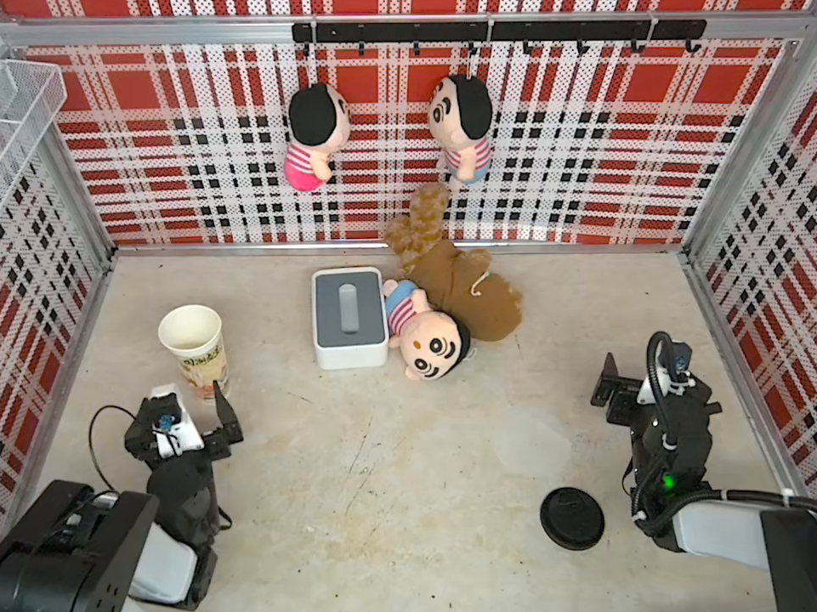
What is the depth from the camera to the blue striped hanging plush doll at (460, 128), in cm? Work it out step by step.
Edges: (460, 74), (460, 181)
Physical size ≈ 16.1 cm
Size in pixels = 181 − 74 = 107 px
Focal length ≈ 620 px
Distance from the camera = focal length × physical size ÷ size in pixels = 620 × 16.1 ÷ 107 = 93.3 cm
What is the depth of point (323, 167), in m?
1.000
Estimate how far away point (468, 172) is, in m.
0.993
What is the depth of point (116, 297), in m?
1.191
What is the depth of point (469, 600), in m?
0.828
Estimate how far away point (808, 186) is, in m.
0.962
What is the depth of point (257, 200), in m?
1.209
